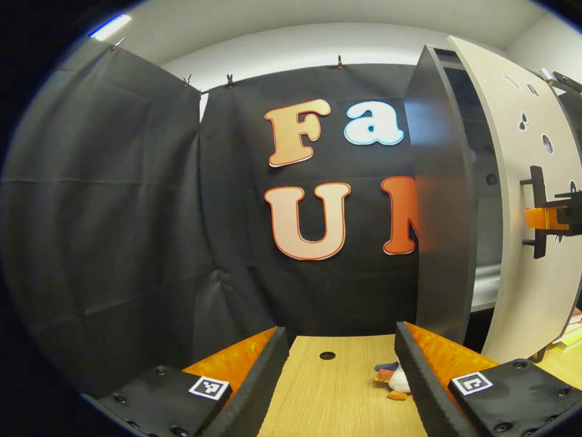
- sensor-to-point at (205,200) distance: 895 mm
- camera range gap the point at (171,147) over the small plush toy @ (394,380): 392 mm
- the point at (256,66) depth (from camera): 935 mm
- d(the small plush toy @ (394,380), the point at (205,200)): 946 mm
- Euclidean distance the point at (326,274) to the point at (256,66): 1179 mm
